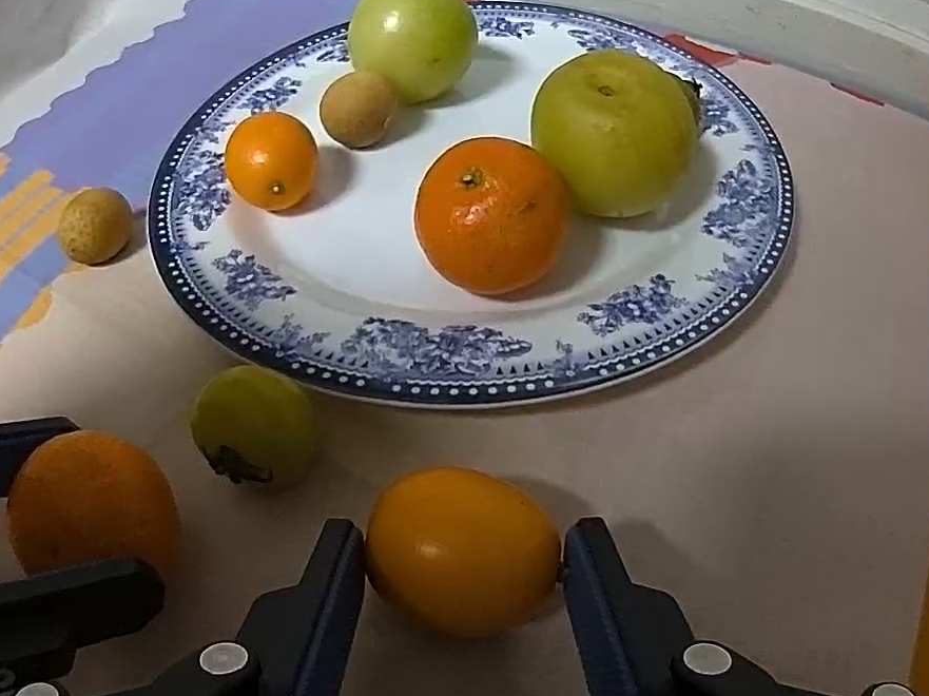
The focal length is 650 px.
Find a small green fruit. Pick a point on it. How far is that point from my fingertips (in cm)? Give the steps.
Where the fingertips would meet: pixel (469, 539), depth ≈ 12.9 cm
Small green fruit: pixel (255, 427), depth ≈ 13.3 cm
Forward = object depth - fingertip depth = 13.3 - 12.9 = 0.4 cm
Right of the fingertips ≈ -4.6 cm
Down from the fingertips ≈ -2.2 cm
Total distance = sqrt(forward^2 + right^2 + down^2) = sqrt(0.4^2 + (-4.6)^2 + (-2.2)^2) = 5.1 cm
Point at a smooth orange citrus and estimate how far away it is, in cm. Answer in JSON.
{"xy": [463, 548], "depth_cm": 11.0}
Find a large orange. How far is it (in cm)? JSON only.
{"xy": [92, 506], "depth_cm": 11.1}
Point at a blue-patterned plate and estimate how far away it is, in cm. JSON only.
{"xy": [751, 258], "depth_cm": 16.9}
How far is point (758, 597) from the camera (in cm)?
12.5
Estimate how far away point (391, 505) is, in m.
0.119
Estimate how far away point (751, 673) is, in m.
0.072
